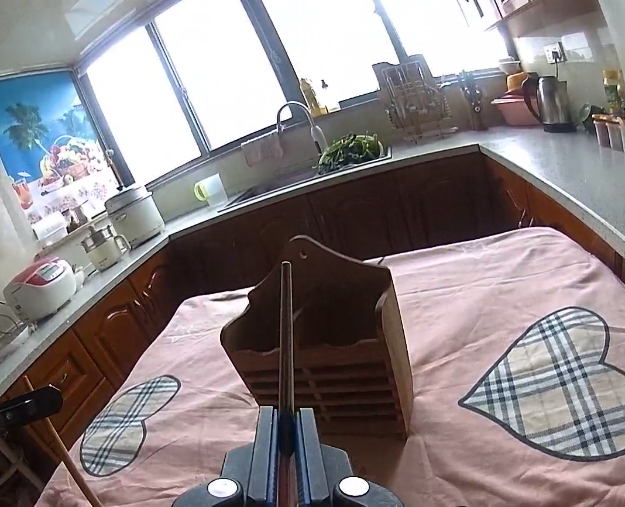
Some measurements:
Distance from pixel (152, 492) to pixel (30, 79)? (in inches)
103.3 in

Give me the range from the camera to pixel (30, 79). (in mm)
1658 mm

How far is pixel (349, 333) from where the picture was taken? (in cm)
31.7 cm

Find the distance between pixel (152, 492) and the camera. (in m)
0.304 m

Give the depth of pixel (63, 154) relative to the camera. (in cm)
188.8 cm

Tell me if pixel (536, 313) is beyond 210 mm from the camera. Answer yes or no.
yes

